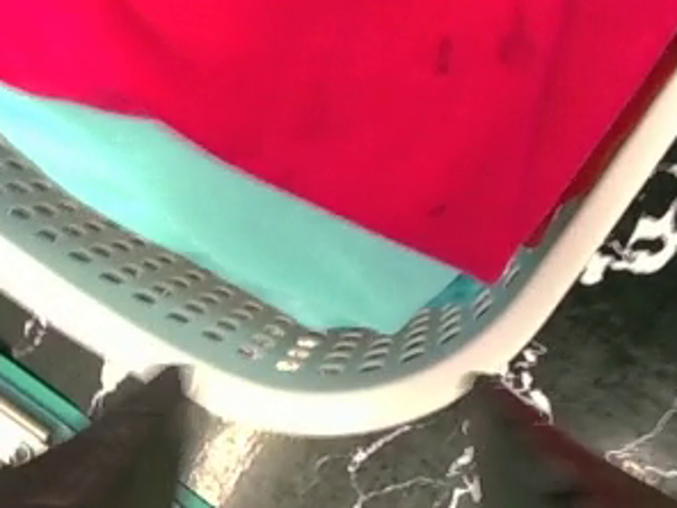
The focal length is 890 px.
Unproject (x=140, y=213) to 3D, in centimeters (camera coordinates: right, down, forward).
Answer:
(-5.0, -1.0, 22.6)

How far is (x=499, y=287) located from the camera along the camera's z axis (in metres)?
0.227

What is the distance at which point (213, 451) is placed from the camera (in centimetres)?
32.5

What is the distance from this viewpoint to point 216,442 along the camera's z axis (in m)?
0.325

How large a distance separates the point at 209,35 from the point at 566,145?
0.077 meters

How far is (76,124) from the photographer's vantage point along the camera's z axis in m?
0.213

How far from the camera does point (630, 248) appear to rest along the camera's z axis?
29.9cm

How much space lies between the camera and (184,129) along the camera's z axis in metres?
0.177

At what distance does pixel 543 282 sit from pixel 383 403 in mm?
50

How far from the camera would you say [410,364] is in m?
0.229

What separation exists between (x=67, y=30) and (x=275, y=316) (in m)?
0.099

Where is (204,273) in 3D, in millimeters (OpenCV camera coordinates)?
(-39, 6, 259)

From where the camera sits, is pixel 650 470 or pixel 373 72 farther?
pixel 650 470

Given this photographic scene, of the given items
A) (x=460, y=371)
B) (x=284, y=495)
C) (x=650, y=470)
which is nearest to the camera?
(x=460, y=371)

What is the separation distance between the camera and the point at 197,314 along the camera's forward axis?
0.252 meters

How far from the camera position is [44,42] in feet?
0.614

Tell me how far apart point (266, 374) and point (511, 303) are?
6.7 centimetres

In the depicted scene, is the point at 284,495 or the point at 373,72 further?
the point at 284,495

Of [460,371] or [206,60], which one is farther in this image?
[460,371]

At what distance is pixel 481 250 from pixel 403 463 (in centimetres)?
14.6

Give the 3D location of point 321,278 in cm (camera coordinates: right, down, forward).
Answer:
(-0.4, 0.6, 21.0)

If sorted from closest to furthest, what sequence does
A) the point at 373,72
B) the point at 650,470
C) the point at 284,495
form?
the point at 373,72, the point at 650,470, the point at 284,495

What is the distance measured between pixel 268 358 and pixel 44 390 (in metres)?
0.133
